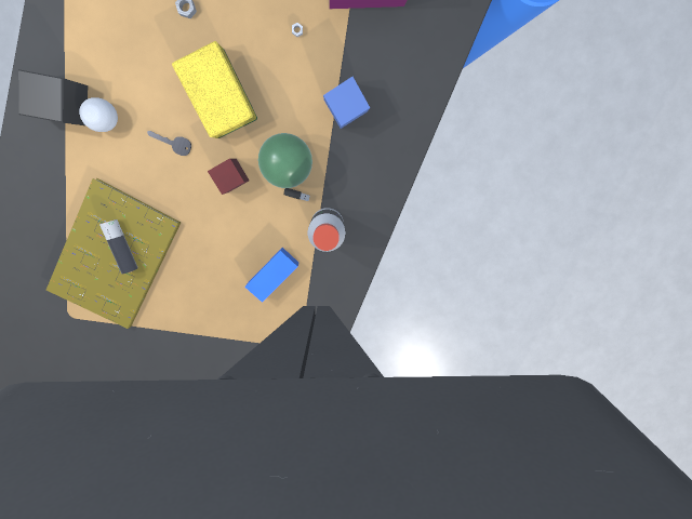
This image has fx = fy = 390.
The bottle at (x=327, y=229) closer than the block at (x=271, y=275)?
yes
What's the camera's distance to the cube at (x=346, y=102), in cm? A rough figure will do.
47 cm
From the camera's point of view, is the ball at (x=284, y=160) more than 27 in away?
no
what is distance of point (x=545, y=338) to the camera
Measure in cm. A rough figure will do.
152 cm
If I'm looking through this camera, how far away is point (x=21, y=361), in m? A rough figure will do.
0.58 m
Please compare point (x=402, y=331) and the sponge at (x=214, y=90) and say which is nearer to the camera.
the sponge at (x=214, y=90)
